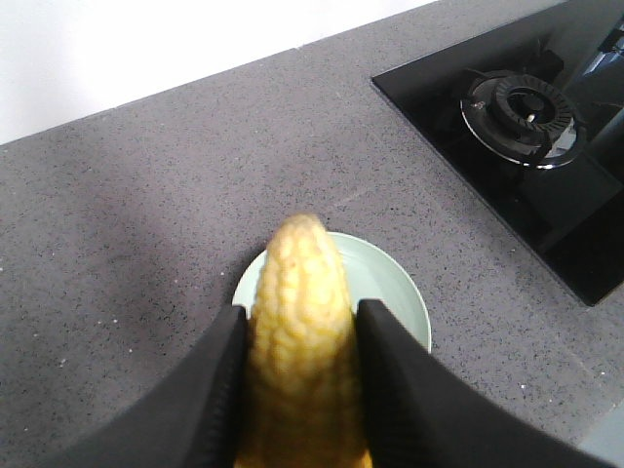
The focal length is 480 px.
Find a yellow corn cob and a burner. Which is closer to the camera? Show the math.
Yellow corn cob: at (302, 423), depth ~ 9.0 cm
Burner: at (514, 112), depth ~ 64.7 cm
Depths: 9.0 < 64.7
Closer: yellow corn cob
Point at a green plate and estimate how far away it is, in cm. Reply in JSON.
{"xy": [375, 277], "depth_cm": 51.2}
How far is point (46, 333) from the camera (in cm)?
44.4
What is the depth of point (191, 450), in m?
0.062
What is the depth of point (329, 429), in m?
0.081
